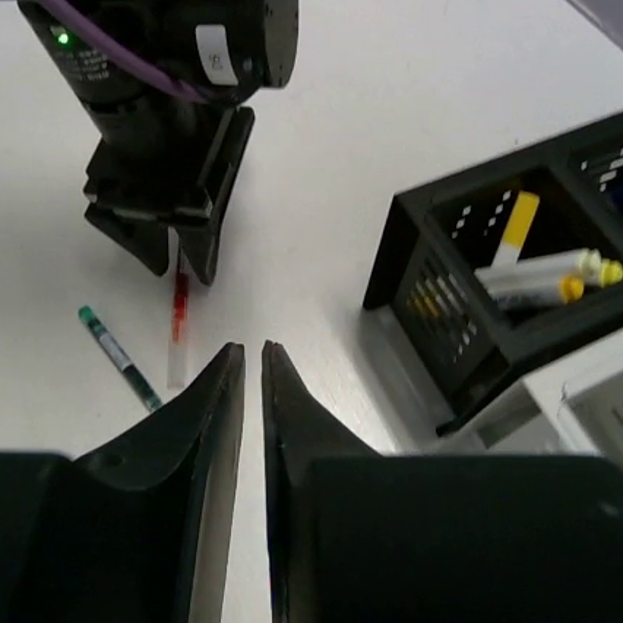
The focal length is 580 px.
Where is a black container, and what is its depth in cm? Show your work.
Position in the image: (445, 225)
Edges: (507, 155), (608, 332)
Apparent size = sqrt((608 - 507)^2 + (332 - 155)^2) = 204 px
Actual size ≈ 10.8 cm
Distance from the camera = focal length * actual size / apparent size = 580 * 10.8 / 204 = 30.7 cm
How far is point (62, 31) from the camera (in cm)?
24.3
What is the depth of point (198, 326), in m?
0.41
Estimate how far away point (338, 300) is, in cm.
41.8
